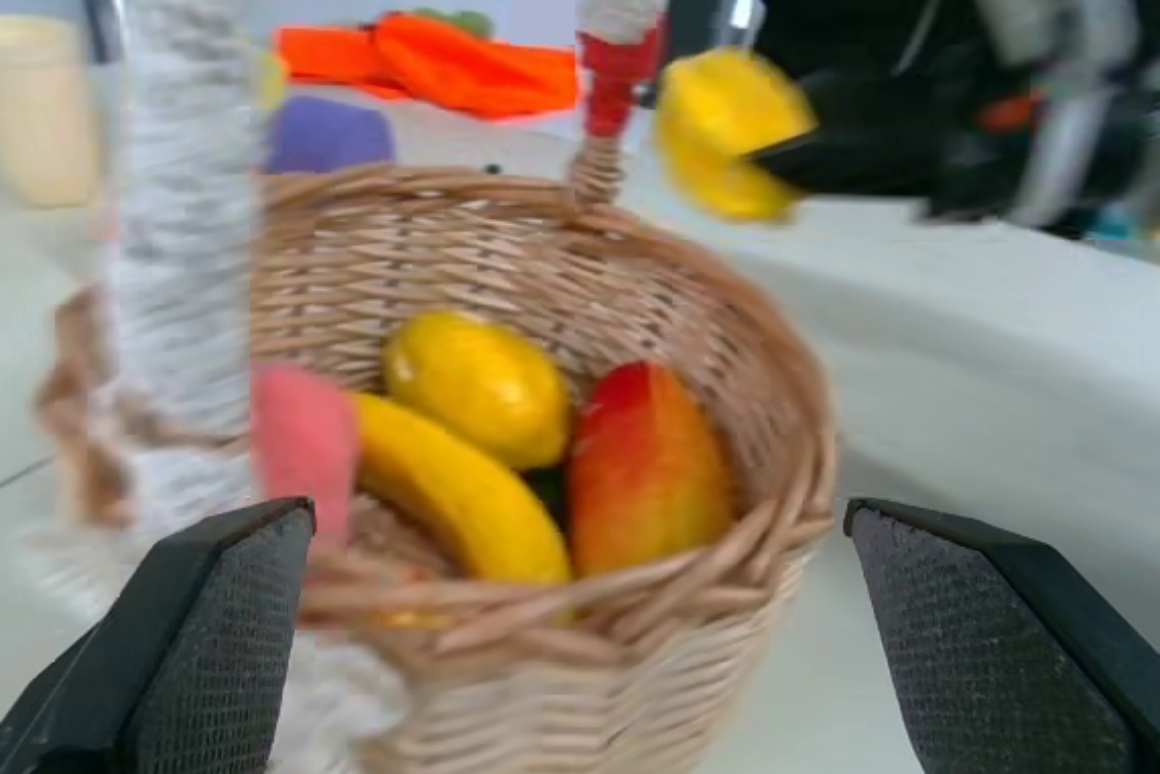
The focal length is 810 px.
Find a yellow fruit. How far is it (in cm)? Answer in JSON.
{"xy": [472, 374], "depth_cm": 27.6}
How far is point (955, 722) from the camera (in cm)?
8.0
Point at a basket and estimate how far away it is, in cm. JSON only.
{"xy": [543, 736], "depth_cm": 16.1}
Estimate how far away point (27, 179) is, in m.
0.45
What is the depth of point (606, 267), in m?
0.28
